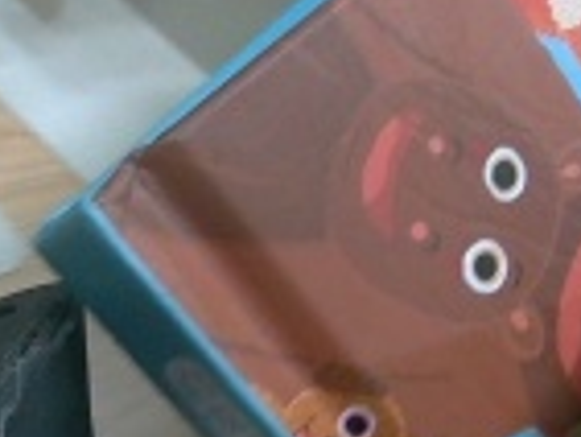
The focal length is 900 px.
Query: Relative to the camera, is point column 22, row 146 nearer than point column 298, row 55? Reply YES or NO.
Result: NO
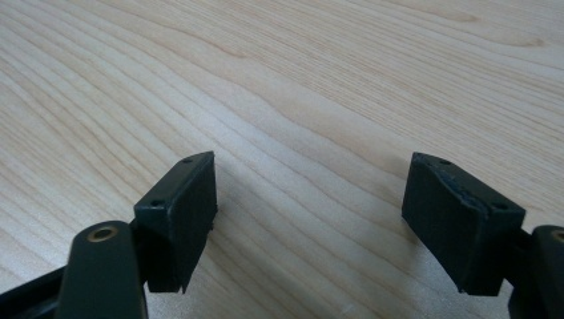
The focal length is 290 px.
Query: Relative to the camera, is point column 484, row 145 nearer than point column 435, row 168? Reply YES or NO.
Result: NO
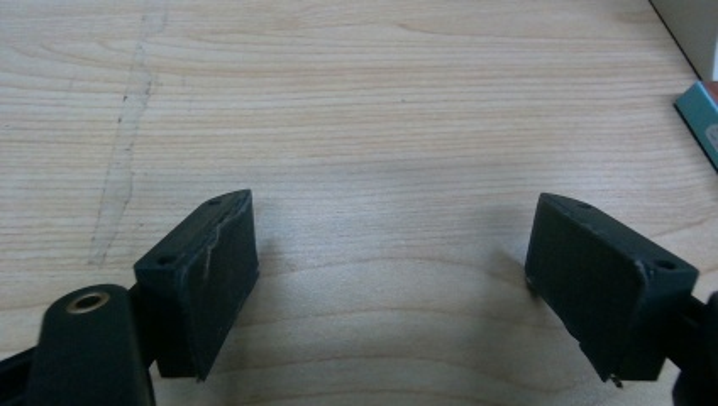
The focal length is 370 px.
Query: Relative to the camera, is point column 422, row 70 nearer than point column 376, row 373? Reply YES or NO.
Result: NO
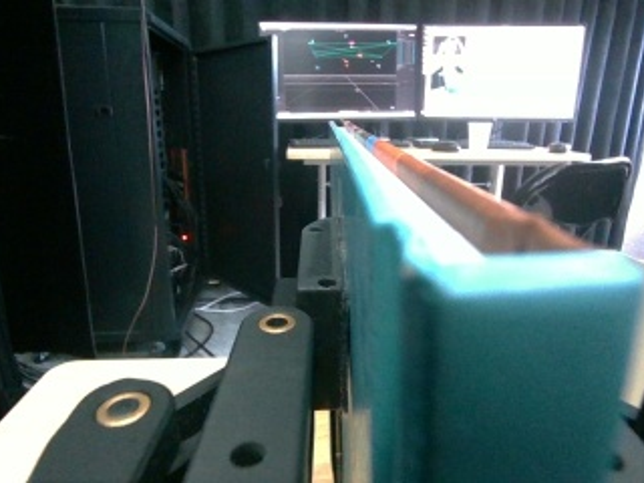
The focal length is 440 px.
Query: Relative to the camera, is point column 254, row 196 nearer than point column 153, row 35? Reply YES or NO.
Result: NO
